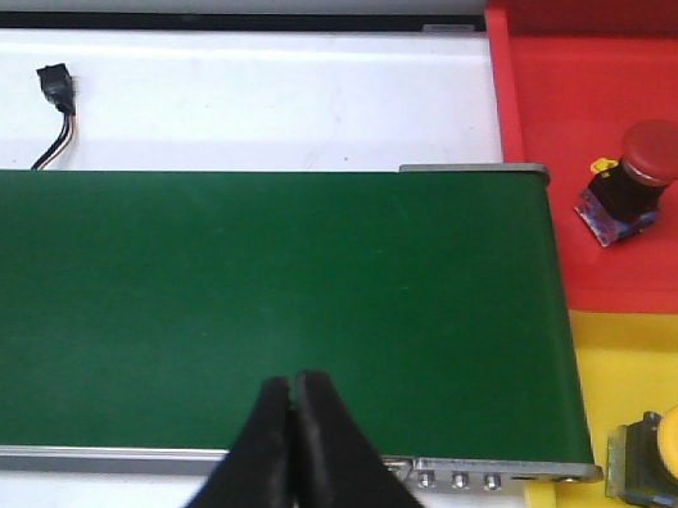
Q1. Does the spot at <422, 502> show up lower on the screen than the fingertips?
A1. Yes.

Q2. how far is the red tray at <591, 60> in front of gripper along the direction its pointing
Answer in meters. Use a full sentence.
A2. The along-axis distance from the fingertips to the red tray at <591, 60> works out to 0.379 m.

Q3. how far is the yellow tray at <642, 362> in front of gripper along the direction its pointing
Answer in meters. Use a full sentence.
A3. The along-axis distance from the fingertips to the yellow tray at <642, 362> works out to 0.214 m.

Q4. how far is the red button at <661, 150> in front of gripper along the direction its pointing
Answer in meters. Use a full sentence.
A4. The along-axis distance from the fingertips to the red button at <661, 150> works out to 0.231 m.

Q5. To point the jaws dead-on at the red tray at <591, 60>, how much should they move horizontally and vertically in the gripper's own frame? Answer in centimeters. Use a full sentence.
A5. The in-plane displacement from the gripper axis to the red tray at <591, 60> amounts to 20.9 cm right and 3.9 cm up.

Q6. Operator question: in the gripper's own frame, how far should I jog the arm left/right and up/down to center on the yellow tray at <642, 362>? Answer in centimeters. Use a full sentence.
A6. In the gripper's own frame, pointing the fingers straight at the yellow tray at <642, 362> calls for a shift of 19.1 cm right and 11.1 cm down.

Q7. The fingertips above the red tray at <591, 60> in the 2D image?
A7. No.

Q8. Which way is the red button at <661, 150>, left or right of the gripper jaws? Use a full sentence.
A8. Measured against the claw, the red button at <661, 150> lies right.

